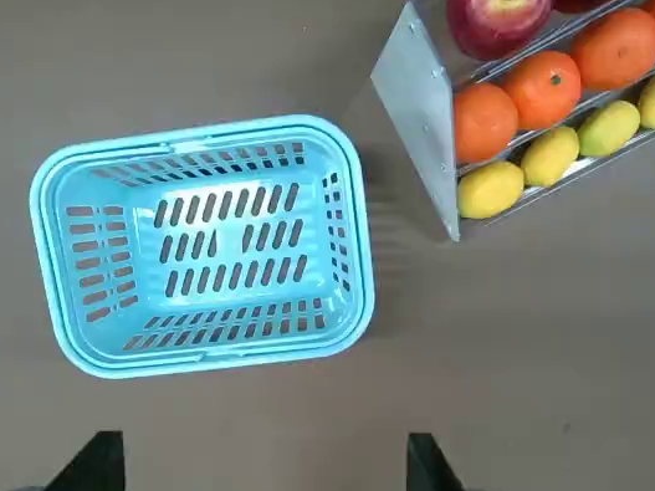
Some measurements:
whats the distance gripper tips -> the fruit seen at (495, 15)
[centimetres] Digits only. 36.4
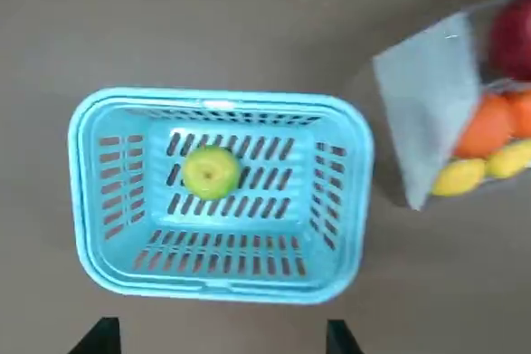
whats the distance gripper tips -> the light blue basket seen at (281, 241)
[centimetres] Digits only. 38.9
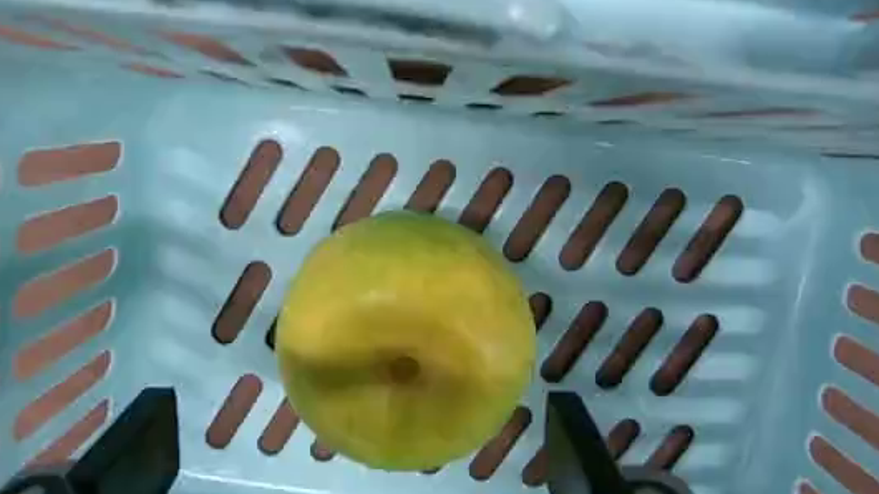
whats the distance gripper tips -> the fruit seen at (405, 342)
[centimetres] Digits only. 2.7
